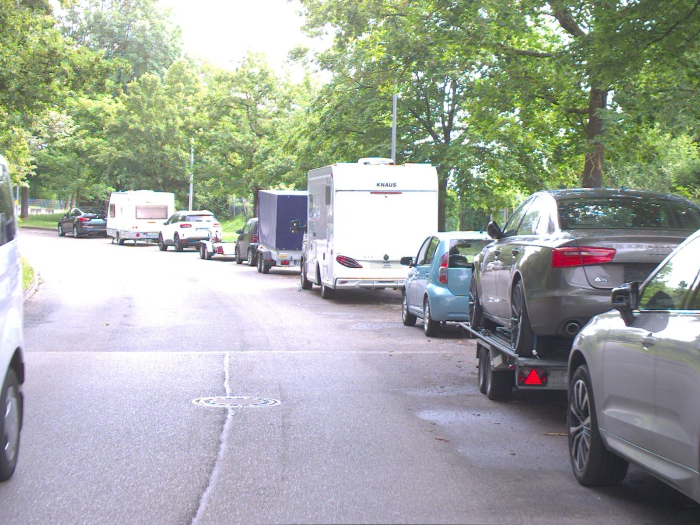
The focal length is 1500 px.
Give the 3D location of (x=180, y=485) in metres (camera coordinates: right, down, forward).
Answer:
(-1.01, 1.33, 8.98)

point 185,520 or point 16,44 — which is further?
point 16,44

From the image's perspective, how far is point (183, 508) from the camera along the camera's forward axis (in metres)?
8.33

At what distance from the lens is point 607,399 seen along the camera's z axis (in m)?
8.60

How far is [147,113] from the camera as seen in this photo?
79.5 metres

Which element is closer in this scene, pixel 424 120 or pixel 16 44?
pixel 16 44

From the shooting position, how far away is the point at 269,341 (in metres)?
20.6

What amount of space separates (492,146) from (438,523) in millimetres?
33874

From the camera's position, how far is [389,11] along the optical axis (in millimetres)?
35369

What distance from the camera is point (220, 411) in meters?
12.6

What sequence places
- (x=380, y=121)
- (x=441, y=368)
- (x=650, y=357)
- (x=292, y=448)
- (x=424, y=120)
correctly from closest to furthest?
1. (x=650, y=357)
2. (x=292, y=448)
3. (x=441, y=368)
4. (x=380, y=121)
5. (x=424, y=120)

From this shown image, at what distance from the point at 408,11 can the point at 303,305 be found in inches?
392

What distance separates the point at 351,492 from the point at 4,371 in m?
2.16

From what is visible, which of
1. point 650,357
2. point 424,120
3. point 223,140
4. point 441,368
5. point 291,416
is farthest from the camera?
point 223,140

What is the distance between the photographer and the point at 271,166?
5900 centimetres

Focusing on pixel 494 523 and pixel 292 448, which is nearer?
pixel 494 523

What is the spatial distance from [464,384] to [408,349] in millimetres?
4308

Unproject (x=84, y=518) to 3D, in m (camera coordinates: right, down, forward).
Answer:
(-1.42, 1.36, 8.03)

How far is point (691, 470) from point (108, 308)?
21.4 m

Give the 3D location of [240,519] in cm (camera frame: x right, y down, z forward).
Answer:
(-58, 136, 802)

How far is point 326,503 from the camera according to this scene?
8.65 m

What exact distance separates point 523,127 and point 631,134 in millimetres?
4546

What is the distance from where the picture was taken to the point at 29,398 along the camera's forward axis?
30.2 feet
